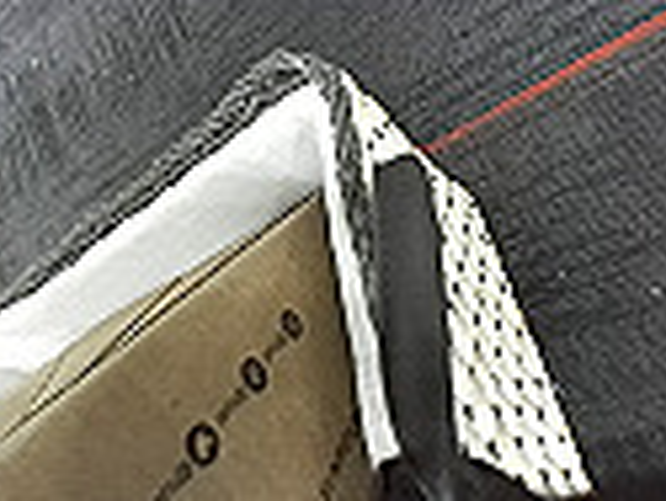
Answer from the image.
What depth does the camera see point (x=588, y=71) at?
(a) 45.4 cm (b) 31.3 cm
b
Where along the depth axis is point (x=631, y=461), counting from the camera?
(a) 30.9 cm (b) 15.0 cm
a
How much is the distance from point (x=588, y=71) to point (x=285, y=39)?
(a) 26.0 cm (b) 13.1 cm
a
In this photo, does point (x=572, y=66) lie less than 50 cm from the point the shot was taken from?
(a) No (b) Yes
b
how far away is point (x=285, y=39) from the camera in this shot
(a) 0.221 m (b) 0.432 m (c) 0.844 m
b
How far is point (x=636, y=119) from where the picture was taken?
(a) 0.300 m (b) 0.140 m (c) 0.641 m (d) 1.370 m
a
